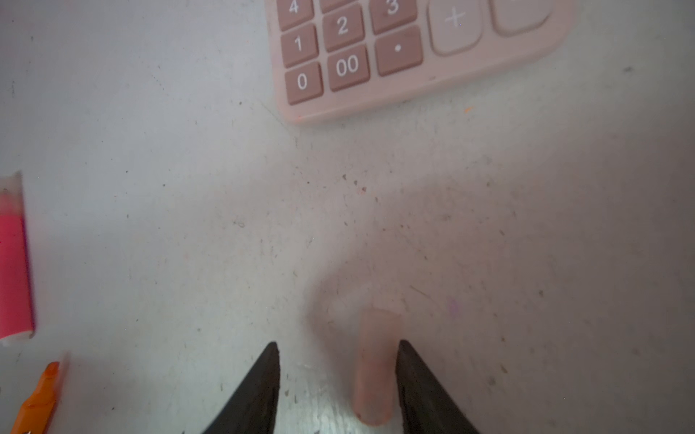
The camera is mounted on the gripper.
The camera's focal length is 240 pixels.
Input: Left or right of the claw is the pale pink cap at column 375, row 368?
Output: right
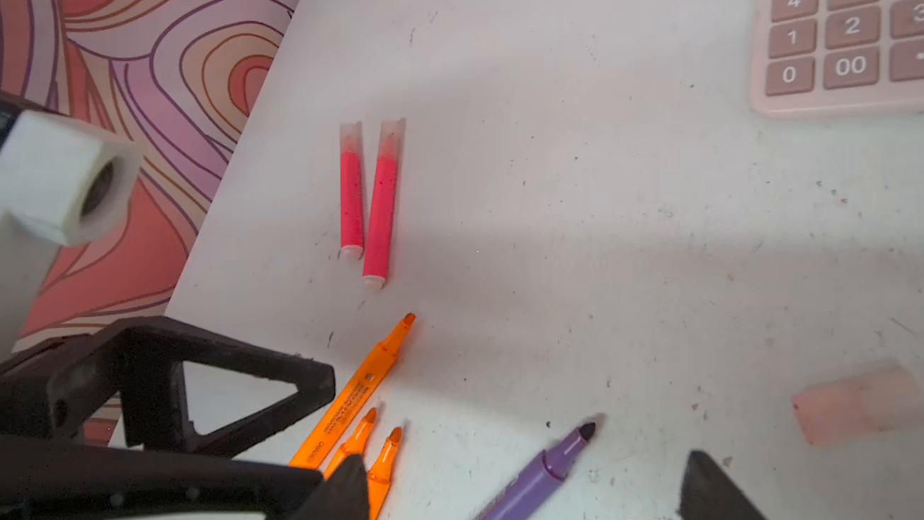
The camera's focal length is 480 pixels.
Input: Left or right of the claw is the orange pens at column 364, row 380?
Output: left
